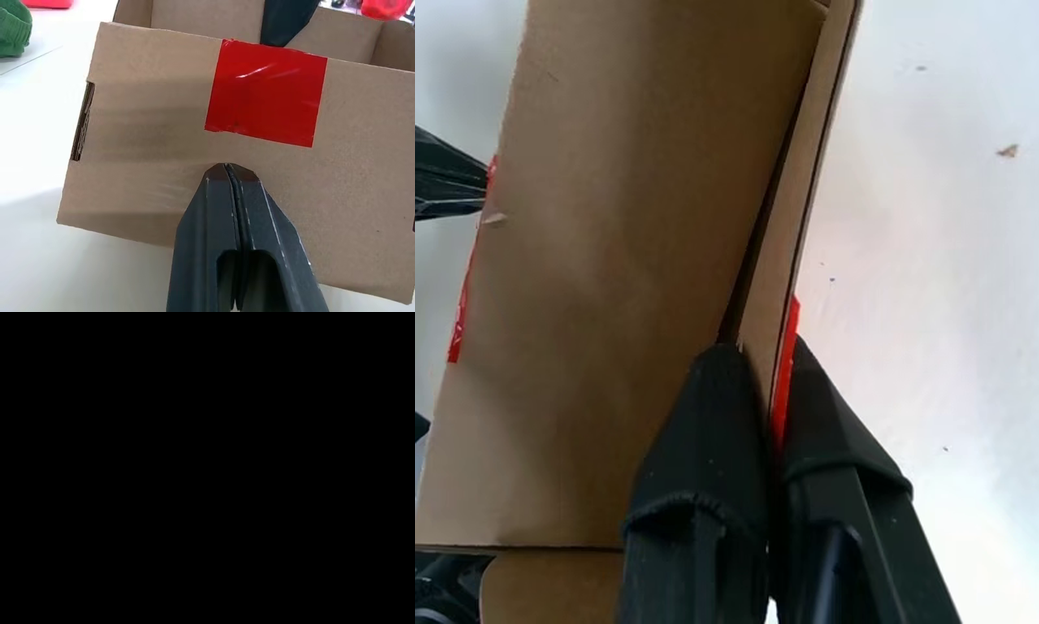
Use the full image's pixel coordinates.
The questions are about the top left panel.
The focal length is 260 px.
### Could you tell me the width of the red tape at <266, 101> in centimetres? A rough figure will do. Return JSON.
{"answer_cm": 4}

